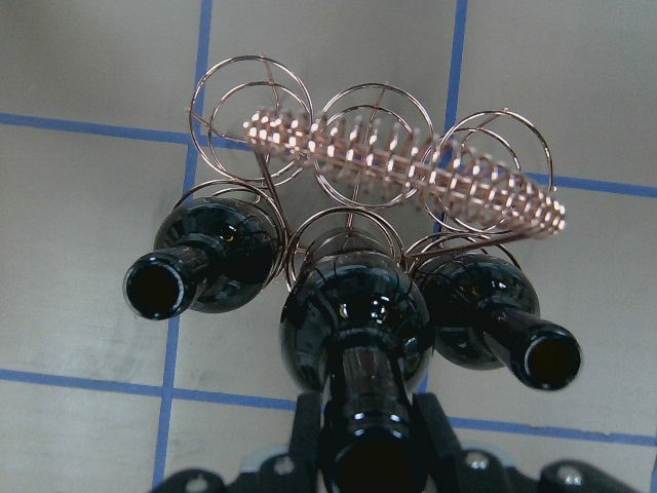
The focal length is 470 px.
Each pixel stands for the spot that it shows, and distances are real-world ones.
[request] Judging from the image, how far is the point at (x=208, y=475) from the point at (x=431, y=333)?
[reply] 133 mm
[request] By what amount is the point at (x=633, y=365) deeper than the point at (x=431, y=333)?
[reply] 232 mm
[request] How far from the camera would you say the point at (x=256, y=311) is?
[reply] 444 mm
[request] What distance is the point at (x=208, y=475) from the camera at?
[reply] 107 mm
